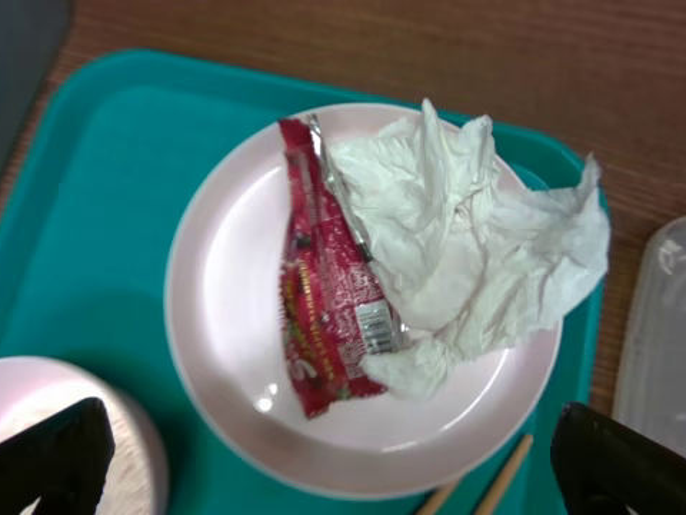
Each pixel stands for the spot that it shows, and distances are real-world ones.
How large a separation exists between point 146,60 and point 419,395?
0.764 feet

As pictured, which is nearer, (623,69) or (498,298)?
(498,298)

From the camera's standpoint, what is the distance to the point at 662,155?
0.26m

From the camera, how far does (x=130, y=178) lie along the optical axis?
0.836 ft

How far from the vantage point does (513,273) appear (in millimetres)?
219

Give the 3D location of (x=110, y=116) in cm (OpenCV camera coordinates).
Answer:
(-13.4, -8.1, 26.3)

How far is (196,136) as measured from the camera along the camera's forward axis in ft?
0.85

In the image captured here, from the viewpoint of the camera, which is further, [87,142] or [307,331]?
[87,142]

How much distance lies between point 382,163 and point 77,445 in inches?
7.28

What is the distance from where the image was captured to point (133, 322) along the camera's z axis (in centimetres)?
23.7

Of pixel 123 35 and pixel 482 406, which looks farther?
pixel 123 35

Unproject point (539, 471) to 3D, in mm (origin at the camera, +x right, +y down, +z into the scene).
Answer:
(91, 100, 218)

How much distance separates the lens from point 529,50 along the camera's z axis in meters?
0.28

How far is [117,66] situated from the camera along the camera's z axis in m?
0.26

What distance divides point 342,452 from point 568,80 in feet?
0.80

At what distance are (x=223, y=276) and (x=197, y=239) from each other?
0.02 meters

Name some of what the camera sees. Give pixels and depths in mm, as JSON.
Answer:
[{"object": "plate", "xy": [226, 329], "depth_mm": 228}]

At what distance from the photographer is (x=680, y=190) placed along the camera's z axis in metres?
0.26
